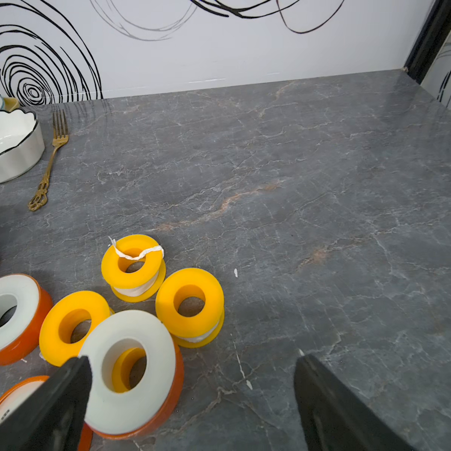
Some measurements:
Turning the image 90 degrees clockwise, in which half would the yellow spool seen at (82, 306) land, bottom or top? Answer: top
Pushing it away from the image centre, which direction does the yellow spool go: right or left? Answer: left
